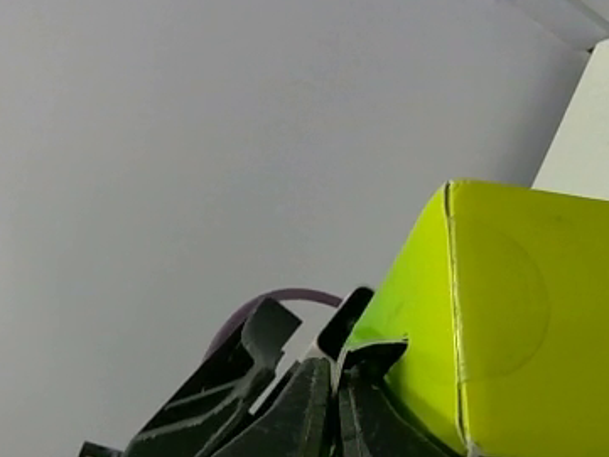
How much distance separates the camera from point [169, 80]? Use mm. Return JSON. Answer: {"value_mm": 715}
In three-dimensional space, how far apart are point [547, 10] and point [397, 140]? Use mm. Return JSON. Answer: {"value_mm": 236}
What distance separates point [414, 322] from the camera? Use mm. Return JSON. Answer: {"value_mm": 116}
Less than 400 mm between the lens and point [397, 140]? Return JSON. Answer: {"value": false}
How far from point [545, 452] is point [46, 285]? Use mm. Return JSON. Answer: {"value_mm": 680}
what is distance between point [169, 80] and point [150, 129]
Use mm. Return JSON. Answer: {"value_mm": 55}
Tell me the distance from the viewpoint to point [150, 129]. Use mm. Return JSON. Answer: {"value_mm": 713}
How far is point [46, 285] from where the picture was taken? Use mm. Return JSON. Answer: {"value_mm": 696}
